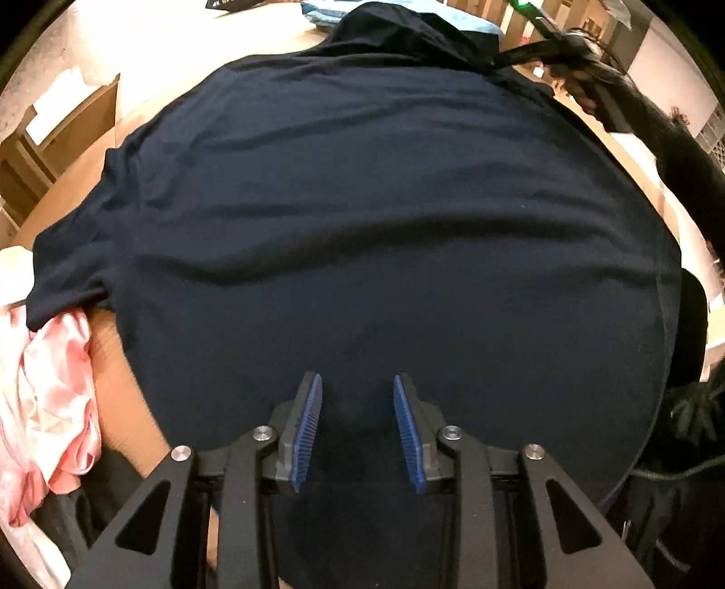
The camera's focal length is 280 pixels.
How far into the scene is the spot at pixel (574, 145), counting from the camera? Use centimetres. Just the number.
16.9
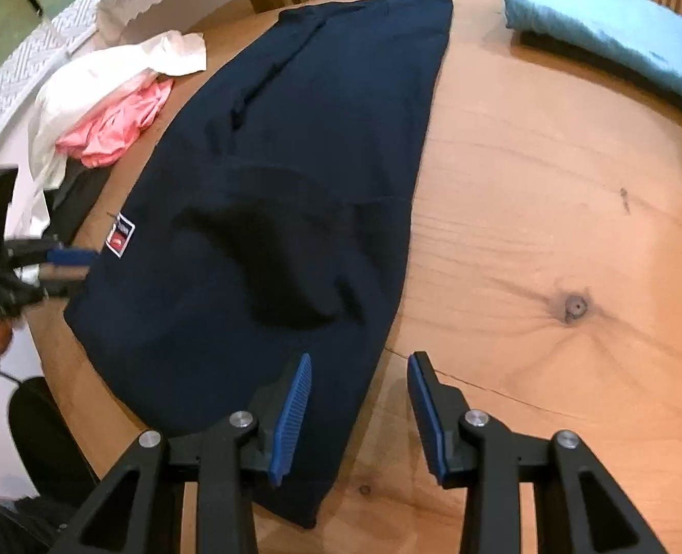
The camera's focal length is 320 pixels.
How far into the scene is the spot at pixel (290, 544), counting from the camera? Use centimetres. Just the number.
11.4
